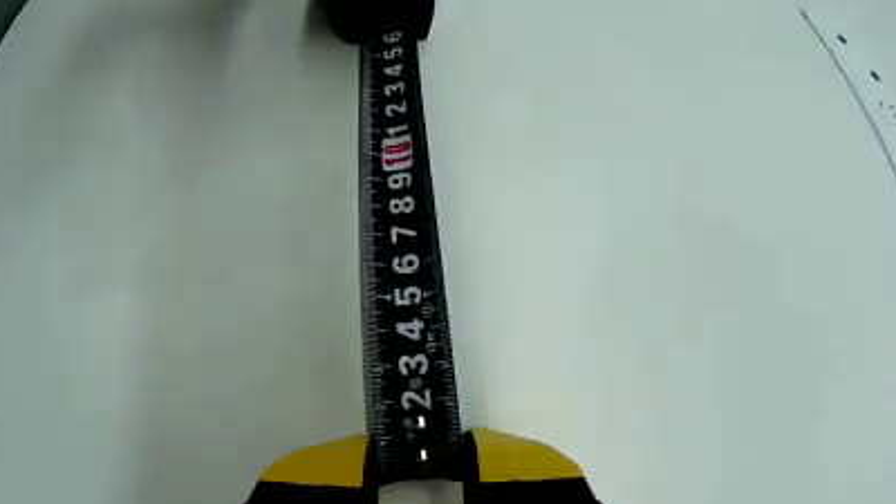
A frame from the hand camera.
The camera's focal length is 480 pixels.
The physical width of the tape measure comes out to 0.9 inches.
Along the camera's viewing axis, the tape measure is 4.4 inches out.
